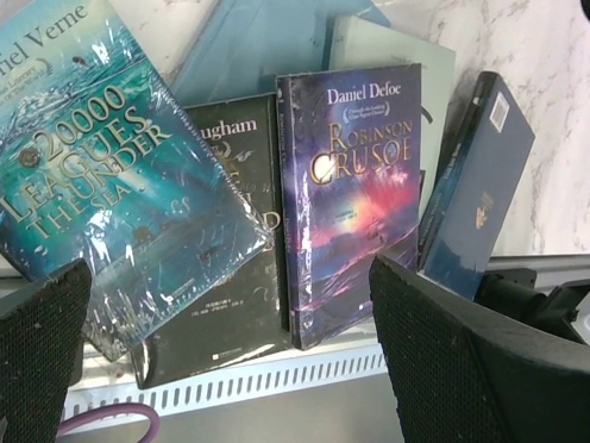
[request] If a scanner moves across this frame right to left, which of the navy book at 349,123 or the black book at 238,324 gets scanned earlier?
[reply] the navy book
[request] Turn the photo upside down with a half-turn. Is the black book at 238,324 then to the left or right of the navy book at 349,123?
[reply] right
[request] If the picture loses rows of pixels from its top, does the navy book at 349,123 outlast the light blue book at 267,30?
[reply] yes
